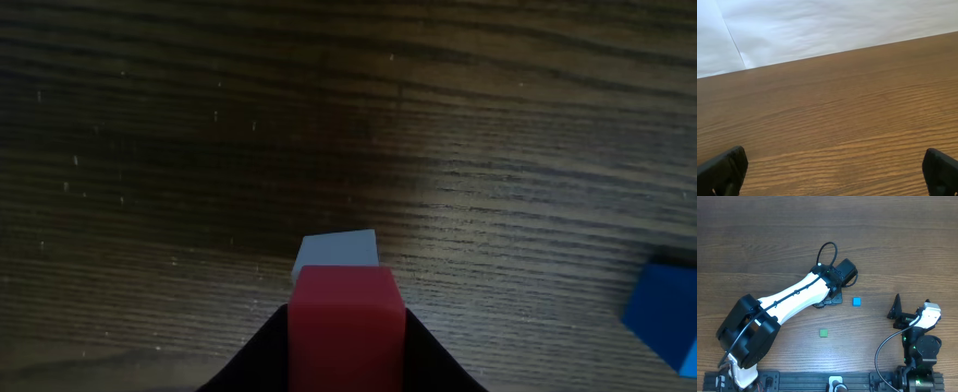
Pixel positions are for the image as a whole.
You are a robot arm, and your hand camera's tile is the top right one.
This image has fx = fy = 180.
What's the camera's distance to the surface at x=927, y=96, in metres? Approx. 0.363 m
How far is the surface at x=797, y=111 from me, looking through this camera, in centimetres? Approx. 39.3 cm
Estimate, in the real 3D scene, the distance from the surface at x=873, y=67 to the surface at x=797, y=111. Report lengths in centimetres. Approx. 24.2 cm
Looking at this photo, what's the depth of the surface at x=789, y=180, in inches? Approx. 10.4 in
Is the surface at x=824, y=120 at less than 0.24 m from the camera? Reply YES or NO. NO
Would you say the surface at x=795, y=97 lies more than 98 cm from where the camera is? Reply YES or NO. NO
